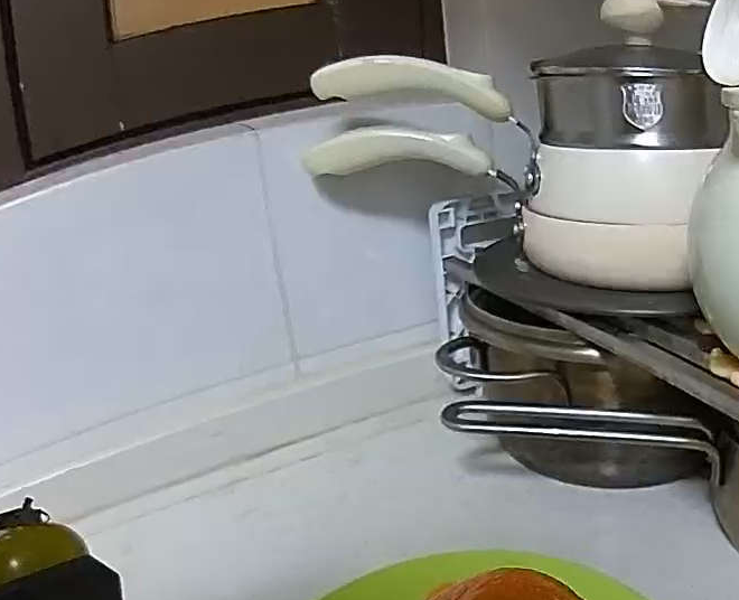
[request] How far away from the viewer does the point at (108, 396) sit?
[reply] roughly 50 cm
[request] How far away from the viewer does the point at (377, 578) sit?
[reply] roughly 35 cm
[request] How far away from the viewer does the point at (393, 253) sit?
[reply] roughly 55 cm
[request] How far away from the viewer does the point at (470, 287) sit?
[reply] roughly 48 cm
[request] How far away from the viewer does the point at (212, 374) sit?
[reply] roughly 53 cm
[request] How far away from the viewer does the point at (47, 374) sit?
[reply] roughly 48 cm
